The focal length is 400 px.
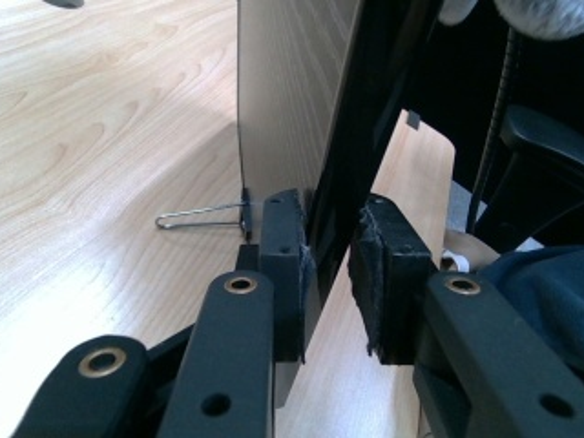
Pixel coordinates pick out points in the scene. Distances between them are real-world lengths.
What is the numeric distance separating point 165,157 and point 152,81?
0.363 feet

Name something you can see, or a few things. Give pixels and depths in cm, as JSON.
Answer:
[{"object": "board", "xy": [356, 137], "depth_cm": 7.9}]

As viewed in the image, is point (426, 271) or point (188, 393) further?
point (426, 271)

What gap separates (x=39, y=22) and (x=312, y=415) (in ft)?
1.461

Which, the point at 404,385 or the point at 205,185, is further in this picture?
the point at 205,185

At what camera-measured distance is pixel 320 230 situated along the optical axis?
0.314ft

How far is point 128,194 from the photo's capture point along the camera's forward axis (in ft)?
1.032

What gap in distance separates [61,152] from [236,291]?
11.93 inches

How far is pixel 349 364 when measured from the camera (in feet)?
1.003

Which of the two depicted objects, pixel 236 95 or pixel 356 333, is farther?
pixel 236 95

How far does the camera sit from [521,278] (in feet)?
1.135

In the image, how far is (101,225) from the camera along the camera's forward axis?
11.36 inches

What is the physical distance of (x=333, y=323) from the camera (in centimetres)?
32.2

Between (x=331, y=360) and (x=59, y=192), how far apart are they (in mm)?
239

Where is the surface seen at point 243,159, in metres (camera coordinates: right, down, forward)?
(-0.043, -0.052, 0.350)

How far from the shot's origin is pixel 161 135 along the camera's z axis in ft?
1.211

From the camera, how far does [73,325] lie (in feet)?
0.788

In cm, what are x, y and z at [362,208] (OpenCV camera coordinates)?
(1.6, -0.2, 9.2)
